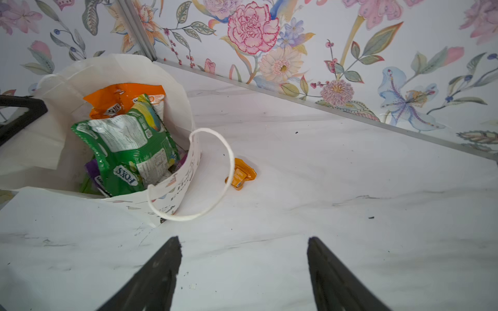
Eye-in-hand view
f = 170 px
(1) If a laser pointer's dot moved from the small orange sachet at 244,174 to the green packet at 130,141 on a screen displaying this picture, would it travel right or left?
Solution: left
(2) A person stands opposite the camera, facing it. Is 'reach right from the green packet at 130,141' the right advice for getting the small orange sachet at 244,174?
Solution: no
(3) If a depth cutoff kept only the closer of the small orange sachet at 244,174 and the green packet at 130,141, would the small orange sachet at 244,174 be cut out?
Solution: yes
